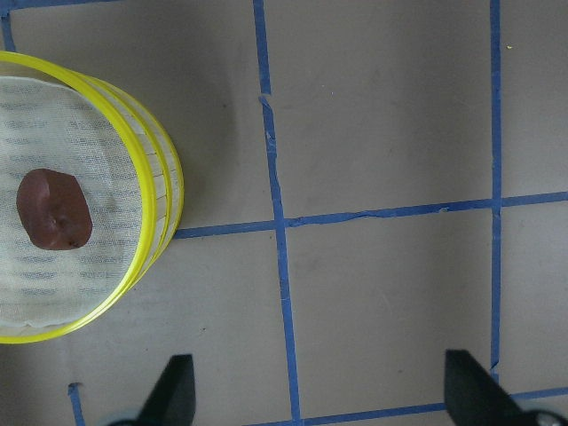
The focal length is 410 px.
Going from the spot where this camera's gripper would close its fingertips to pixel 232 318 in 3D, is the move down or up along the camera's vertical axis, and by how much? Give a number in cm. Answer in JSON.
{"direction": "down", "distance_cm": 5.8}

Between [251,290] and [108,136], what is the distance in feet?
0.712

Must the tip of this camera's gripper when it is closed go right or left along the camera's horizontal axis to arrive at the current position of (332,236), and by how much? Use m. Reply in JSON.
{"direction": "right", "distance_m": 0.038}

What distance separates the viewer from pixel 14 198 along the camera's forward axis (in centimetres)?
33.8

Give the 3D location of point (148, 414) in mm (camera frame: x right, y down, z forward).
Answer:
(-37, 54, 110)

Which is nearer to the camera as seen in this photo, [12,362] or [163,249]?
[163,249]

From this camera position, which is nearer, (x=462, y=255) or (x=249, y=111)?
(x=249, y=111)

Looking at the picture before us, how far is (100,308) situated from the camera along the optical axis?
1.052 ft

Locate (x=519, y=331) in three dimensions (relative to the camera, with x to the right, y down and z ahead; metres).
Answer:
(0.269, 0.136, 0.474)

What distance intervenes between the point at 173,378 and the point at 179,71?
1.131 ft

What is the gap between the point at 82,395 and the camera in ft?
1.516

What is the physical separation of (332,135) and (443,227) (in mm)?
157

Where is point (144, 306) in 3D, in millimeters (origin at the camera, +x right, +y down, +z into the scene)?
(-153, 101, 447)

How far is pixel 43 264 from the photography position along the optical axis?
0.348 m

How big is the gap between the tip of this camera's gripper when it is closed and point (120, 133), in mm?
220

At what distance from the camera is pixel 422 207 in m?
0.442

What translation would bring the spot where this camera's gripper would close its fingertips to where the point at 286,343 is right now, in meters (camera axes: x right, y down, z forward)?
(-0.011, 0.089, 0.302)

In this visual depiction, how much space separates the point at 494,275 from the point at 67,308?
0.433 meters

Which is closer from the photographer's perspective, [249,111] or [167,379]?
[167,379]

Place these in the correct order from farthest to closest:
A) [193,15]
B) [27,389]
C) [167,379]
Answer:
1. [27,389]
2. [193,15]
3. [167,379]

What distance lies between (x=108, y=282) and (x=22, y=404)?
24.6 cm

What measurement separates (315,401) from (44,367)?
30.5cm

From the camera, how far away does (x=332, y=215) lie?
1.440 feet

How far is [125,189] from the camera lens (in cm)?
33.1

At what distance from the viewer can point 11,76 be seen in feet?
1.005

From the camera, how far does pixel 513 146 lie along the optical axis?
43.5 cm

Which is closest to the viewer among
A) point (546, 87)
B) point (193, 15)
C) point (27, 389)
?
point (193, 15)
